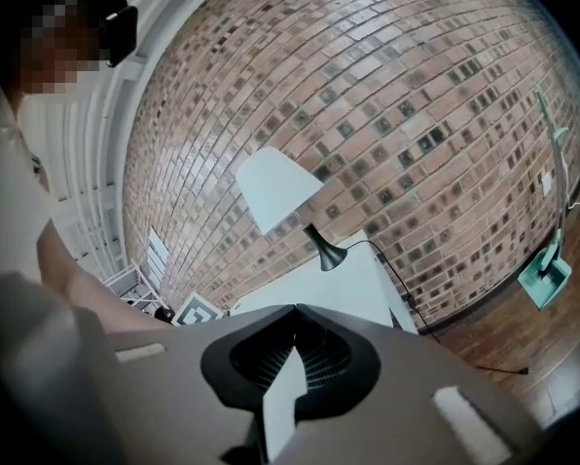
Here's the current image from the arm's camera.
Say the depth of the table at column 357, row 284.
26.9 cm
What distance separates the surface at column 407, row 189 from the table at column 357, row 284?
34.3 cm
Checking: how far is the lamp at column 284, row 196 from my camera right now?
30.6 cm
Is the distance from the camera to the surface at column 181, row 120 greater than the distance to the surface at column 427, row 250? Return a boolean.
True
